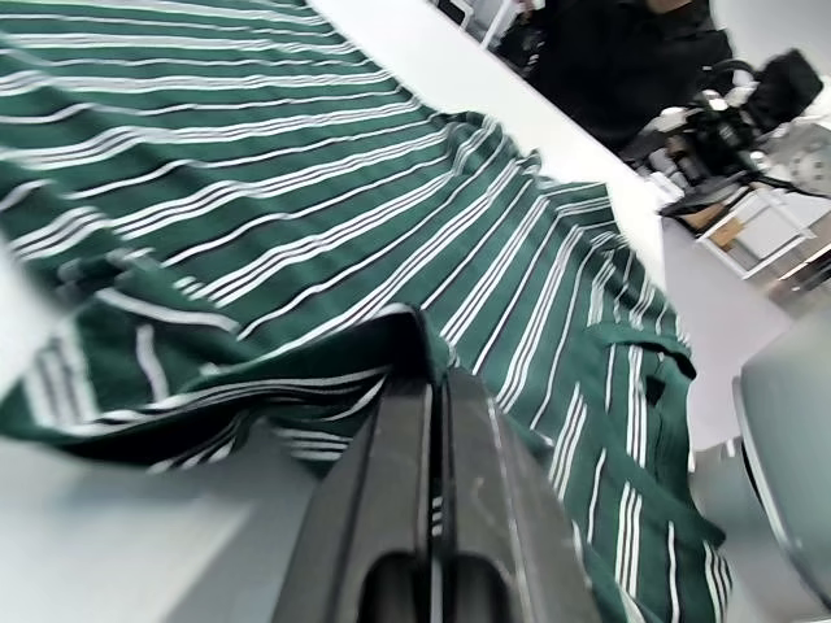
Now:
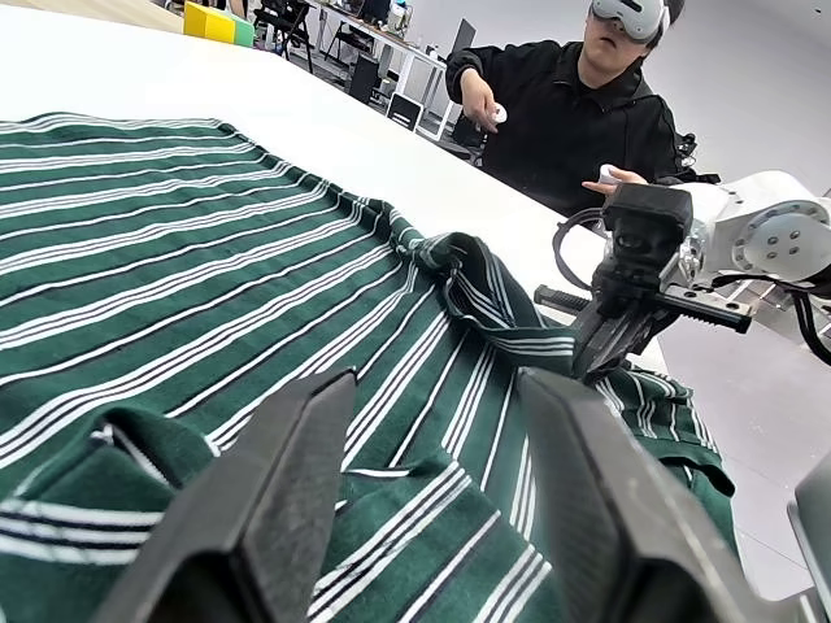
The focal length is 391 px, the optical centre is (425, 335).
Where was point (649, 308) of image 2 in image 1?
moved
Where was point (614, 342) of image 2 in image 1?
moved
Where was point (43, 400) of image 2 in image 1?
[208, 181]
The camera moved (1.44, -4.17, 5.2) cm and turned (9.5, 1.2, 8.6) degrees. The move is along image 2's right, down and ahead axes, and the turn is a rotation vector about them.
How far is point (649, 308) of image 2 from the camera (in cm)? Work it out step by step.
Match in image 1: it moved, so can't triangulate
Depth by eye ≈ 25.0 cm
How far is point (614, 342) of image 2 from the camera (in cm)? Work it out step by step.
Match in image 1: it moved, so can't triangulate
Depth by eye ≈ 24.5 cm
